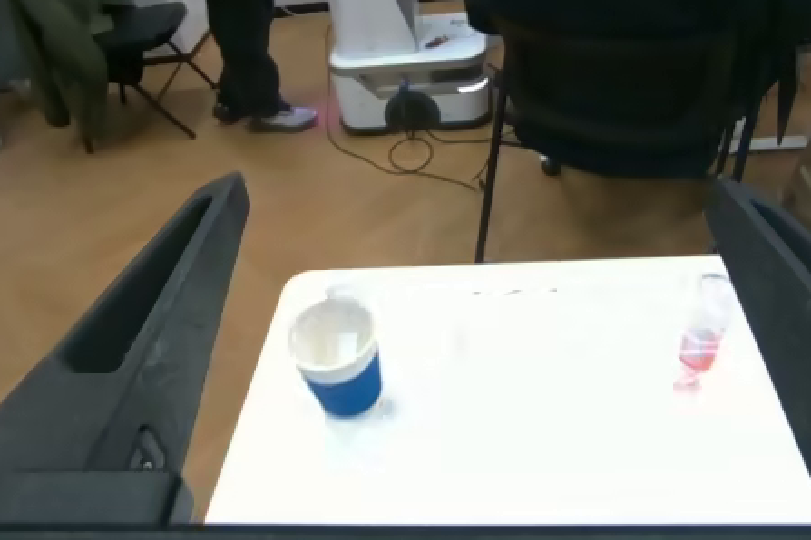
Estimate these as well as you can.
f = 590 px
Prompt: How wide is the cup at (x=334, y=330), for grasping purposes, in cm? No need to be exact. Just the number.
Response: 7

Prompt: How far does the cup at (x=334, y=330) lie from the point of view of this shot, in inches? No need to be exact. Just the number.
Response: 20

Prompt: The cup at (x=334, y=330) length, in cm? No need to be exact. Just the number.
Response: 10

